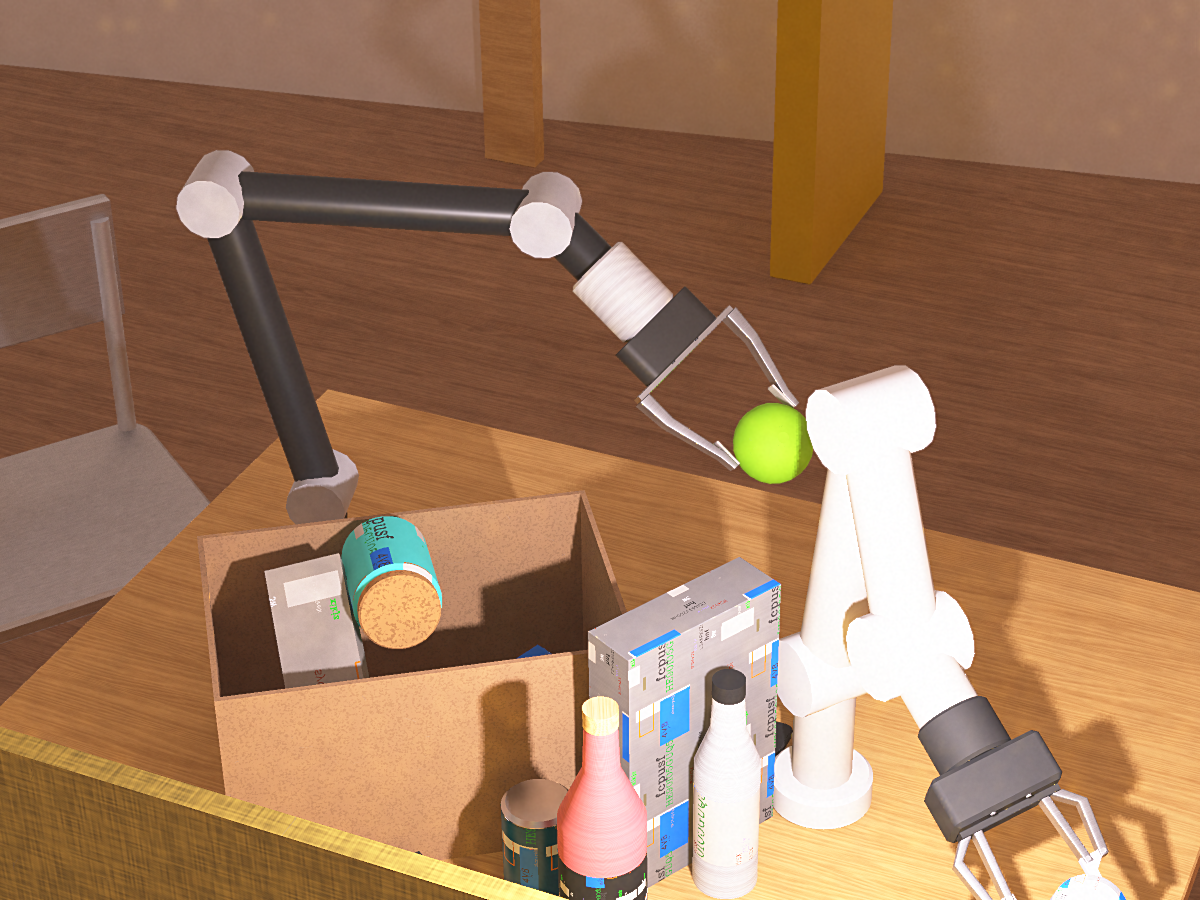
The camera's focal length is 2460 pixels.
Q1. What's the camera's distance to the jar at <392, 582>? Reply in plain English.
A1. Roughly 2.27 m.

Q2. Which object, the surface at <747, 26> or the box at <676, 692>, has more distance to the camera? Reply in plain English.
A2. The surface at <747, 26> is further away.

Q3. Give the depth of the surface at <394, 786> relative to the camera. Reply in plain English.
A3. Roughly 2.25 m from the viewpoint.

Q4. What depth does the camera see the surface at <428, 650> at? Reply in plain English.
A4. 2.49 m.

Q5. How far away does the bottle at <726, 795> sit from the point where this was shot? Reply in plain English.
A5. The bottle at <726, 795> sits about 2.19 m away.

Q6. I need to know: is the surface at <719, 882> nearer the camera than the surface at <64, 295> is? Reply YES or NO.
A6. YES.

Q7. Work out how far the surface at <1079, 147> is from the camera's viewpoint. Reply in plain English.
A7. Depth: 5.50 m.

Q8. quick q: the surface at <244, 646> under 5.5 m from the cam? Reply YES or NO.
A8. YES.

